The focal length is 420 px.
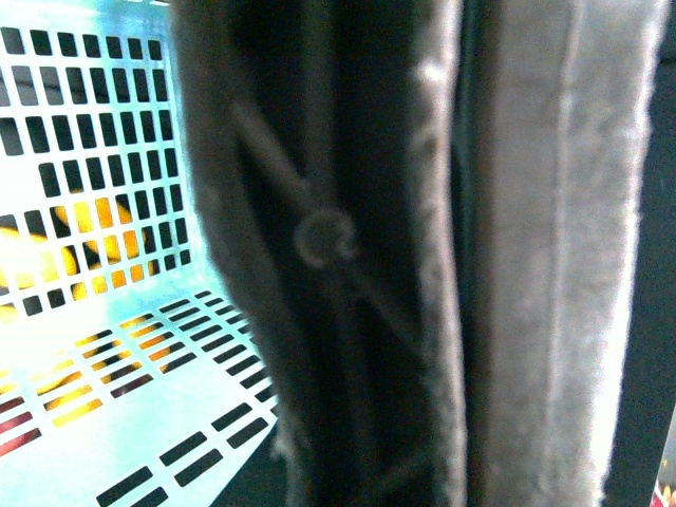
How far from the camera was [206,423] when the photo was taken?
221mm

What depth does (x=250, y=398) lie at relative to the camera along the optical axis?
23.5 cm

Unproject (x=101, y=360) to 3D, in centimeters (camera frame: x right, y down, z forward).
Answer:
(-14.9, 6.4, 26.5)

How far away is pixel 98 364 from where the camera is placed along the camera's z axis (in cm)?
26.0

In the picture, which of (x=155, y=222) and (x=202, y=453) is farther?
(x=155, y=222)

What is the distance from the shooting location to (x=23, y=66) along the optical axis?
0.229 meters

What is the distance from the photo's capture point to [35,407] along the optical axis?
229mm

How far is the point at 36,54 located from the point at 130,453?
0.221 m

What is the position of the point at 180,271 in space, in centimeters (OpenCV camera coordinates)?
(-12.4, 1.0, 33.2)

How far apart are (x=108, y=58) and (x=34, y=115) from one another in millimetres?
56

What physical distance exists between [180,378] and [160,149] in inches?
6.21

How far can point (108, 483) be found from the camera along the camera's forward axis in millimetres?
188

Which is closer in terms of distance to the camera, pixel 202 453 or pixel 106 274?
pixel 202 453

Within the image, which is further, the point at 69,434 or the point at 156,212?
the point at 156,212

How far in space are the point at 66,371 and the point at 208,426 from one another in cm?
10.7

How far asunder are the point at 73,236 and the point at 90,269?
0.026 m

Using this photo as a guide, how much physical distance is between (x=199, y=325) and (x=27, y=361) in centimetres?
10.3

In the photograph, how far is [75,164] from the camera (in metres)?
0.261

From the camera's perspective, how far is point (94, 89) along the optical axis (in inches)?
10.06

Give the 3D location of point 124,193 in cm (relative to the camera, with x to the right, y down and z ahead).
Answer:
(-14.4, -4.4, 28.3)

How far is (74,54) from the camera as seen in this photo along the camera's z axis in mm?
253
